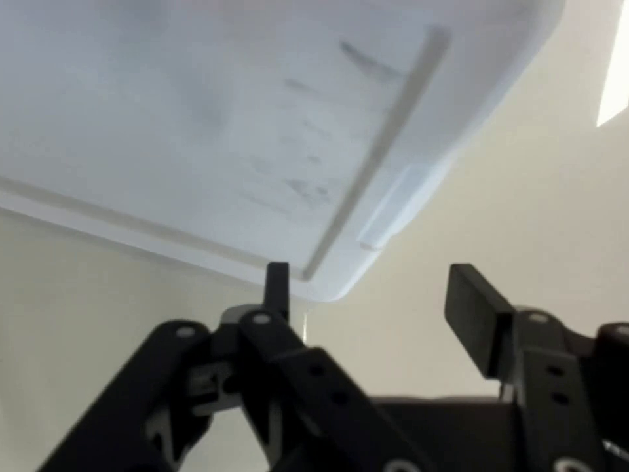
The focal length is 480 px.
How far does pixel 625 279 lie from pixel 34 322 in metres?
0.349

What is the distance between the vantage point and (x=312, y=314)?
0.979 ft

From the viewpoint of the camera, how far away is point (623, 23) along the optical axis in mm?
234

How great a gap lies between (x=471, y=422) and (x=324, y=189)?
0.128m

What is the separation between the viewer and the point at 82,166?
0.216 metres

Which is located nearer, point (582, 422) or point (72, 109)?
point (582, 422)

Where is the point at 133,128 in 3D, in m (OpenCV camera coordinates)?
(-0.076, -0.045, 0.196)

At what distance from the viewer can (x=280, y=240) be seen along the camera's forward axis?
9.25 inches

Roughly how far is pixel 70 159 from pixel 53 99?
0.107 ft

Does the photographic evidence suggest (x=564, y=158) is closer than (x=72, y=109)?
No

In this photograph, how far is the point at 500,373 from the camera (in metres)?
0.137

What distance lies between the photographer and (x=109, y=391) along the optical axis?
0.306 feet

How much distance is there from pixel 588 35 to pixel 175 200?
209 millimetres

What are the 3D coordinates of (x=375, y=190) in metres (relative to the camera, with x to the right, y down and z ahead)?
(0.025, -0.019, 0.200)

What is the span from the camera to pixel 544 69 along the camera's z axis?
0.242m

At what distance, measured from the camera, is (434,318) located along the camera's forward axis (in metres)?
0.299

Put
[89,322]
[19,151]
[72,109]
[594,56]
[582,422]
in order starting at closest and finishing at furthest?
[582,422], [72,109], [19,151], [594,56], [89,322]

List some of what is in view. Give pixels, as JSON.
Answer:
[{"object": "lid", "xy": [170, 118]}]
